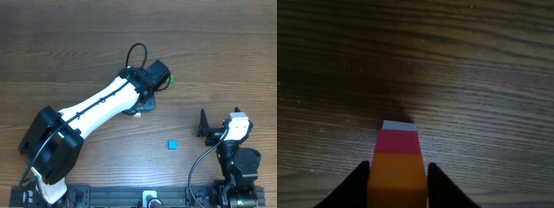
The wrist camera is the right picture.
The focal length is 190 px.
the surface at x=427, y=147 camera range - 6 inches
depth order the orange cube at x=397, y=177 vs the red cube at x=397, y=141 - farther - The red cube
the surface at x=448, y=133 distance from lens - 6 inches
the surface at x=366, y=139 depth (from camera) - 6 inches
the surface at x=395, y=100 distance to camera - 6 inches
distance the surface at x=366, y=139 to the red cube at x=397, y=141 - 2 inches
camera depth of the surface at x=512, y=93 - 6 inches
